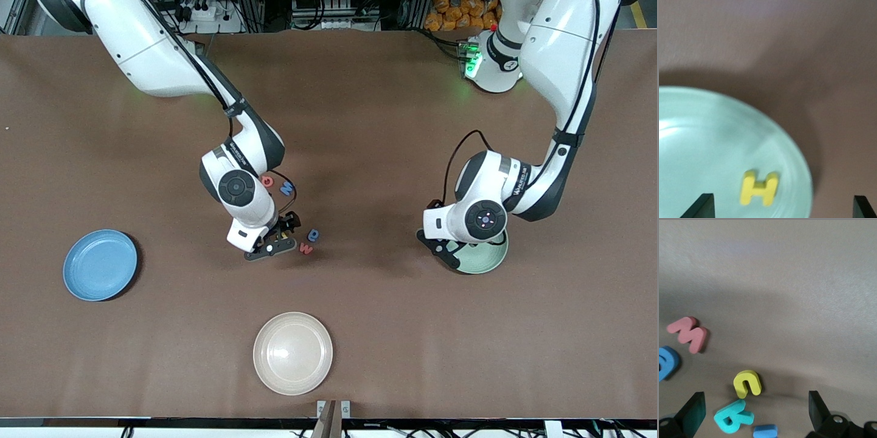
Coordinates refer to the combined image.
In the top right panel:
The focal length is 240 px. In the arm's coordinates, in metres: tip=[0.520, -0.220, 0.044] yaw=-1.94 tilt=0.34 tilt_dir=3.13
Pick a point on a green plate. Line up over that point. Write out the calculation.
Green plate: at (676, 152)
Spot straight below the gripper: (781, 172)
Gap right in the picture: about -0.084 m
Gap up in the picture: about 0.023 m
Picture right, in the arm's axes = (cos(yaw), sin(yaw)) = (cos(-1.94), sin(-1.94)) = (-0.361, -0.933)
Picture up, in the arm's axes = (-sin(yaw), cos(yaw)) = (0.933, -0.361)
Move = gap right * picture right + gap up * picture up = -0.084 * (-0.361, -0.933) + 0.023 * (0.933, -0.361) = (0.052, 0.070) m
Target = tip + move = (0.520, -0.220) + (0.052, 0.070) = (0.572, -0.150) m
Distance to move = sqrt(0.052^2 + 0.070^2) = 0.087 m
Lined up before moving (within 0.02 m)? 0.087 >= 0.02, so no
